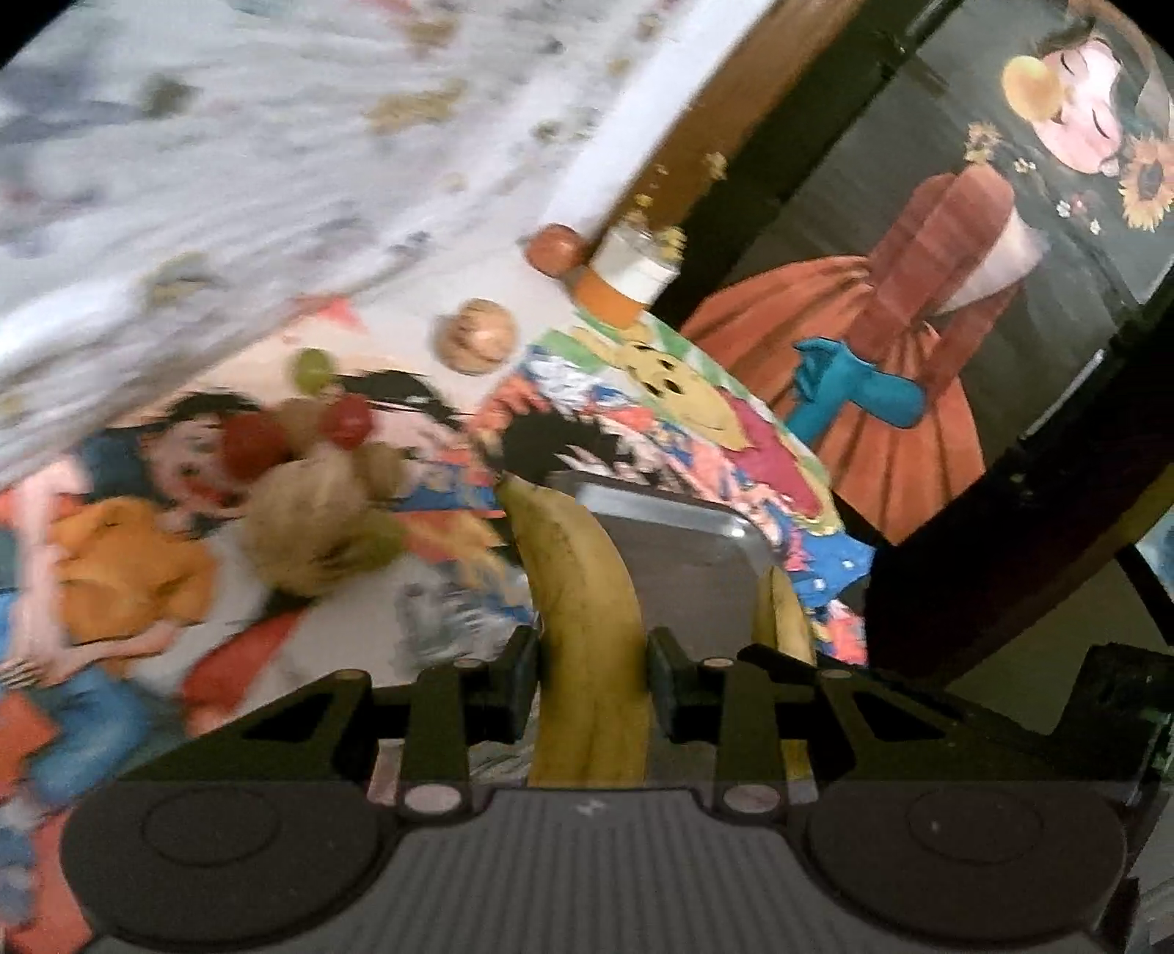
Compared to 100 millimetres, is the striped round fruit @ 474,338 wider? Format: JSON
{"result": false}
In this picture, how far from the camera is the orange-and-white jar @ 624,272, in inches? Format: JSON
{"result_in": 20.6}
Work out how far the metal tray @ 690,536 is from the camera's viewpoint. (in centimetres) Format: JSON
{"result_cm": 38.4}
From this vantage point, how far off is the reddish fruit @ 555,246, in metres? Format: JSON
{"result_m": 0.549}
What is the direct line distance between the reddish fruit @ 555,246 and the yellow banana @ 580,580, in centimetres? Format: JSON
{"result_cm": 50.9}
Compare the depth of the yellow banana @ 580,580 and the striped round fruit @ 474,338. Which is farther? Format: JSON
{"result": "striped round fruit"}
